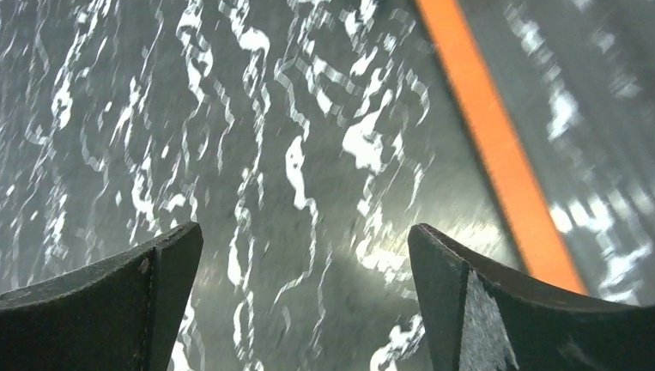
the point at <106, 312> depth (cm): 8.1
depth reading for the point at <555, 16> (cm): 24.4
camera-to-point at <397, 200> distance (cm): 25.0
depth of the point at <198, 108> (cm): 31.9
